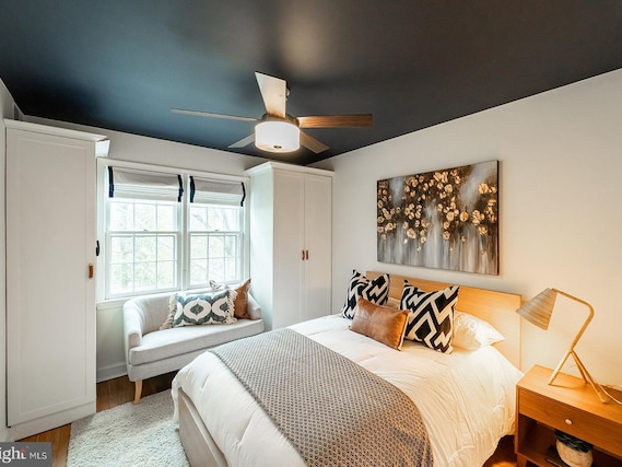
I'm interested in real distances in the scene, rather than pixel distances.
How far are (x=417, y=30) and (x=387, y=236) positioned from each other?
2041mm

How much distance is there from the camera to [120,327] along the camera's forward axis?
319cm

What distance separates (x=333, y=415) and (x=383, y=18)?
6.22 feet

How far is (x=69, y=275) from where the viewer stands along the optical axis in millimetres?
2395

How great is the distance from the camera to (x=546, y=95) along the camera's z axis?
79.6 inches

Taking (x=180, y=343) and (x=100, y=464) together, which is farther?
(x=180, y=343)

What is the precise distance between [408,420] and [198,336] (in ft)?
7.13

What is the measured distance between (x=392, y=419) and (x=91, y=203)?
2.69 metres

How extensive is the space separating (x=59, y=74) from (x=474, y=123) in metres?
3.11

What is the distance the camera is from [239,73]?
191 cm

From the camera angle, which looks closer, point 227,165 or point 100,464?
point 100,464

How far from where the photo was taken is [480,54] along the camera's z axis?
161cm

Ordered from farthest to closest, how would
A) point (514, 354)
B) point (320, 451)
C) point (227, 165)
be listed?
point (227, 165), point (514, 354), point (320, 451)

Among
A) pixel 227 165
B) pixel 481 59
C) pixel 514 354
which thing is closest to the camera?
pixel 481 59

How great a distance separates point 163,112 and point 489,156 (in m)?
2.81

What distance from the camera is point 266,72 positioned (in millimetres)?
1870

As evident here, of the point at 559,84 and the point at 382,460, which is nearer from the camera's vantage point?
the point at 382,460

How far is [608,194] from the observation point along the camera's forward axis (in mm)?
1760

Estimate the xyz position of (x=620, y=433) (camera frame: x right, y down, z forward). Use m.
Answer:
(1.56, 1.01, 1.38)

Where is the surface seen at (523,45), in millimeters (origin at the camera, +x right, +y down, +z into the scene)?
(1156, -1022, 1515)

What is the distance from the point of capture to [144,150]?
330 cm

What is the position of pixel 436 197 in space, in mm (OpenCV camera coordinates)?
(1191, -339, 2668)

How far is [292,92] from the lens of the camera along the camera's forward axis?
2.13 metres
